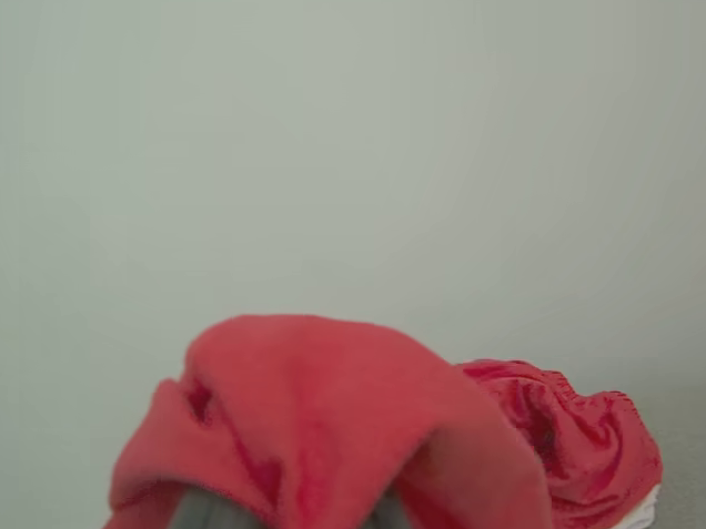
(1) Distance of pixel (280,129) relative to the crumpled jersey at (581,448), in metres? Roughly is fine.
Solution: 0.46
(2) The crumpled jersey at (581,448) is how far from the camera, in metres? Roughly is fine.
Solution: 0.31
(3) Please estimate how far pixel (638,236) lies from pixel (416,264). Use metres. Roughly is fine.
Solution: 0.29
